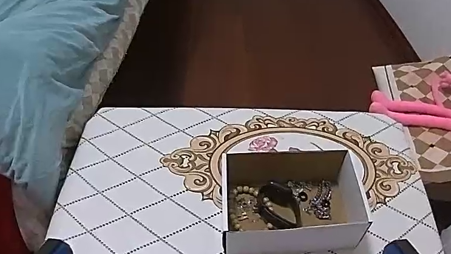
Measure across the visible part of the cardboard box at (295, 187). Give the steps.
Actual size: about 13.7 cm
Edge pixels: (294, 151), (297, 252)
Size in the image = sqrt((297 - 294)^2 + (252 - 151)^2) = 101 px
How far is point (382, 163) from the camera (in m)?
0.57
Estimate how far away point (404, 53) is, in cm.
154.0
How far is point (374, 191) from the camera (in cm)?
53.3
